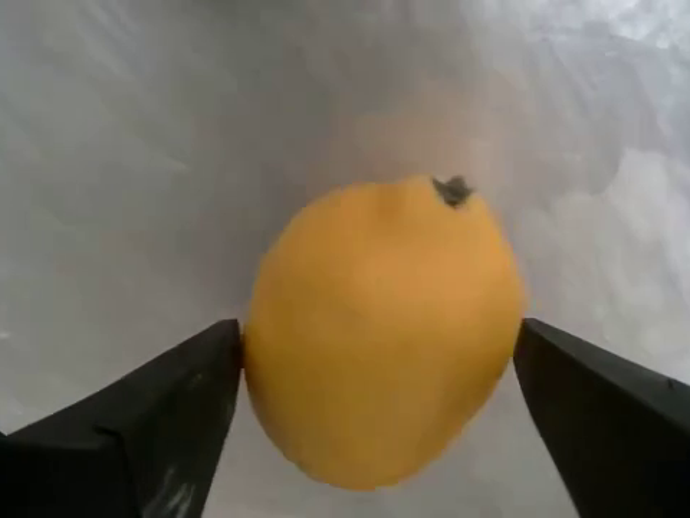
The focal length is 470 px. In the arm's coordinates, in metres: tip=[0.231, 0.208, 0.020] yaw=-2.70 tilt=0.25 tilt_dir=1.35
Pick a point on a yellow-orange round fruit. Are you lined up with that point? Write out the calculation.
Yellow-orange round fruit: pixel (381, 331)
Where the gripper would land: (380, 342)
Error right in the picture ≈ 0.001 m
Error up in the picture ≈ 0.015 m
Picture right, in the arm's axes = (cos(yaw), sin(yaw)) = (cos(-2.70), sin(-2.70)) = (-0.904, -0.427)
Picture up, in the arm's axes = (-sin(yaw), cos(yaw)) = (0.427, -0.904)
Move = error right × picture right + error up × picture up = 0.001 × (-0.904, -0.427) + 0.015 × (0.427, -0.904) = (0.006, -0.014) m
New position = tip + move = (0.231, 0.208) + (0.006, -0.014) = (0.237, 0.194) m
Length of the move = √(0.006² + (-0.014)²) = 0.015 m
Lined up (within 0.02 m)? 0.015 < 0.02, so yes
